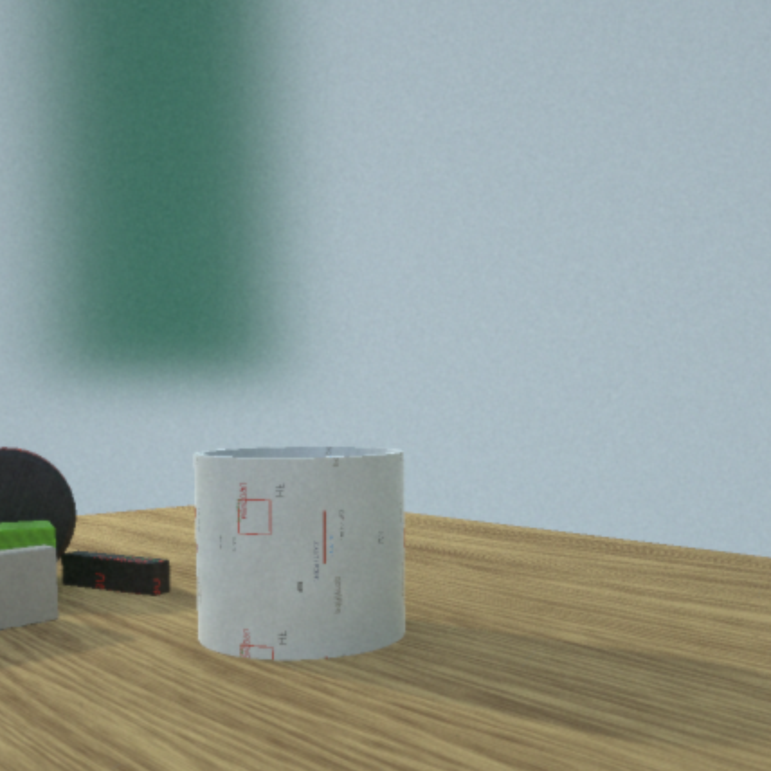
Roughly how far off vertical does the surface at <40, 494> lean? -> 0 degrees
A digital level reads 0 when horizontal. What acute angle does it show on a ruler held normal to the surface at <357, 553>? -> 0 degrees
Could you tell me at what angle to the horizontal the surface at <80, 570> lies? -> 90 degrees
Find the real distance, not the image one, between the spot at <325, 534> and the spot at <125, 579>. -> 204 millimeters
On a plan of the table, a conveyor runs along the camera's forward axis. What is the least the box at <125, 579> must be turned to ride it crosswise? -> 30 degrees
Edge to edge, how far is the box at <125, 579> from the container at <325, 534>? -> 81 millimeters
